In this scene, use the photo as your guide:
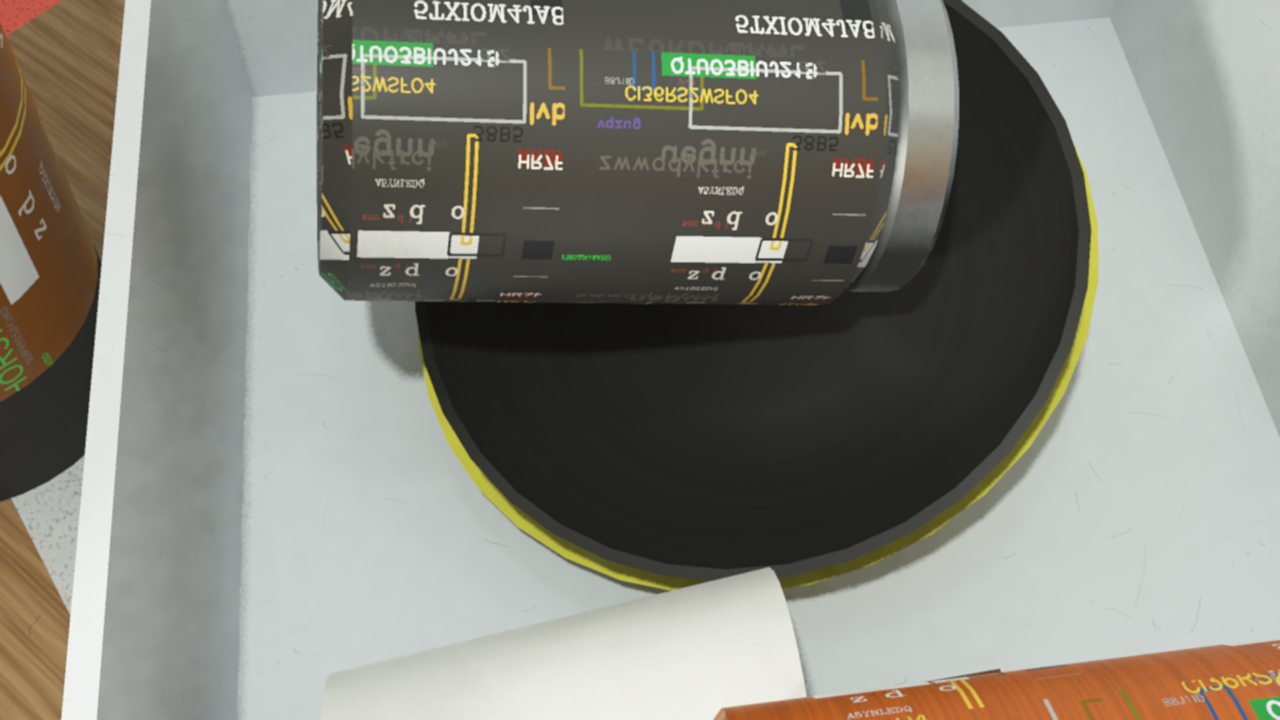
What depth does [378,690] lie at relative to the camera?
1.182 feet

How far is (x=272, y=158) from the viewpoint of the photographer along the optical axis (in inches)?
21.43

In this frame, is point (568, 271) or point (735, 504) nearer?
point (568, 271)

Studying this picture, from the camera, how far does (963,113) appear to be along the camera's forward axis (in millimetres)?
456

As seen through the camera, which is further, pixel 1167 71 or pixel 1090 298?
pixel 1167 71

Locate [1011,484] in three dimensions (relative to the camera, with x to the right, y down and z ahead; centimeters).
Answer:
(10.2, 3.4, 46.9)

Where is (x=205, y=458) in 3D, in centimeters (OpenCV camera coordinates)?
(-10.8, 2.5, 42.6)

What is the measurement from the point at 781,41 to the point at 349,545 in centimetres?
18.1

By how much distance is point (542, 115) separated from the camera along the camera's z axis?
14.58 inches

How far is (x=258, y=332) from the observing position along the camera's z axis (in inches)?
19.82

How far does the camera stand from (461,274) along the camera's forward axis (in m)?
0.390

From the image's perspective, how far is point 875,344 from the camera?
0.455 metres

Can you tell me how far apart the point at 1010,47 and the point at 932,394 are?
0.300ft

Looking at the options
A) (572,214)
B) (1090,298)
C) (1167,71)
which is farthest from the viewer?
(1167,71)

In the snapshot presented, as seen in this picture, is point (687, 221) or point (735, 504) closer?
point (687, 221)

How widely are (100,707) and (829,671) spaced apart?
7.66 inches

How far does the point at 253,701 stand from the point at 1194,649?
23.8 centimetres

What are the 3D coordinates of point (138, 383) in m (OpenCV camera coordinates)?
(-0.107, 0.005, 0.364)

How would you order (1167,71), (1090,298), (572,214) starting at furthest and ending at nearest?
1. (1167,71)
2. (1090,298)
3. (572,214)

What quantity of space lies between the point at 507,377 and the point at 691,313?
0.054m

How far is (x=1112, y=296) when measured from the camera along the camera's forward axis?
0.507 meters

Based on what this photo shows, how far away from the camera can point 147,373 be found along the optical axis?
1.223 ft

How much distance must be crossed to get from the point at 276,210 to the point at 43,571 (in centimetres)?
13.4
